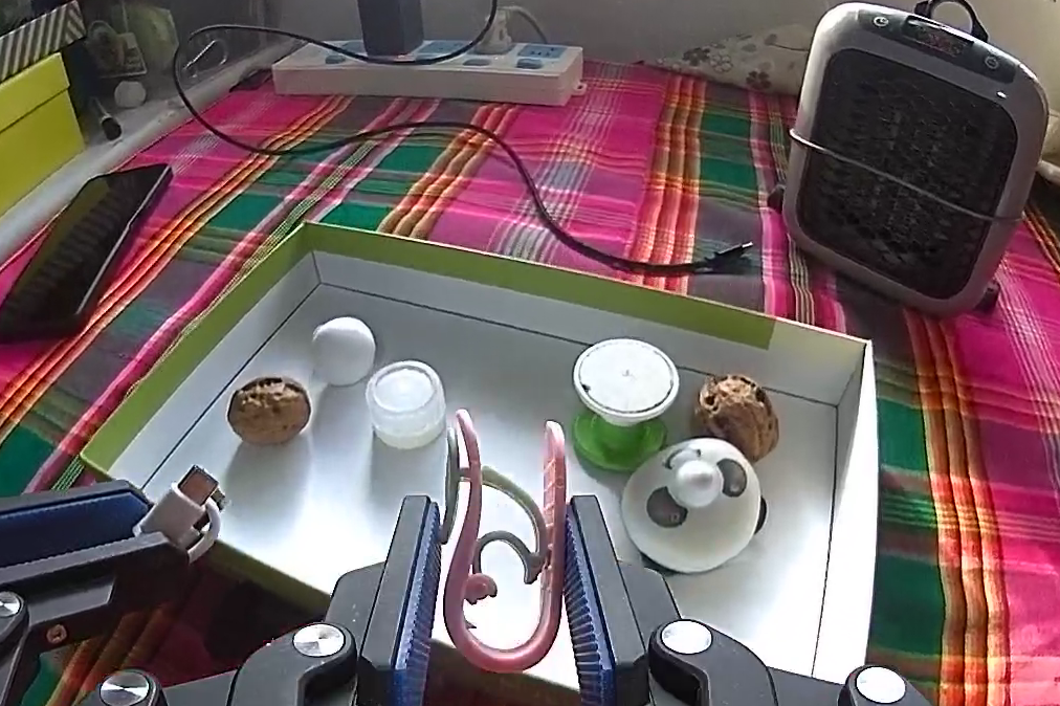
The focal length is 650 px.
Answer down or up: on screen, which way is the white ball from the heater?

down

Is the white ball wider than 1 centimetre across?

yes

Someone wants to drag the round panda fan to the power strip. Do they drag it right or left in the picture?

left

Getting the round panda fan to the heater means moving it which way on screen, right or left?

right

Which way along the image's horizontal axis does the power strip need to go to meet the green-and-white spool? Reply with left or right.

right

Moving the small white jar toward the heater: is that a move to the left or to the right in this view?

right

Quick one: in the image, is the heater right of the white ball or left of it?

right

